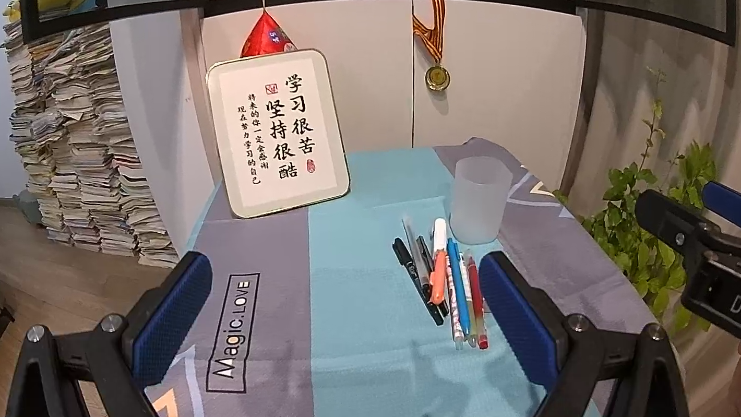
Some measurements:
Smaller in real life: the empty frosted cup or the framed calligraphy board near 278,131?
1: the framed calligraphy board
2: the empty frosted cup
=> 2: the empty frosted cup
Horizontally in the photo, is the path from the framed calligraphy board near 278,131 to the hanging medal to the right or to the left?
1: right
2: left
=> 1: right
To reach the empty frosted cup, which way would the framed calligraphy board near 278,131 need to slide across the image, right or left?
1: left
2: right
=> 2: right
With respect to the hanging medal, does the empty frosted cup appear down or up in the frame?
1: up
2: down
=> 2: down
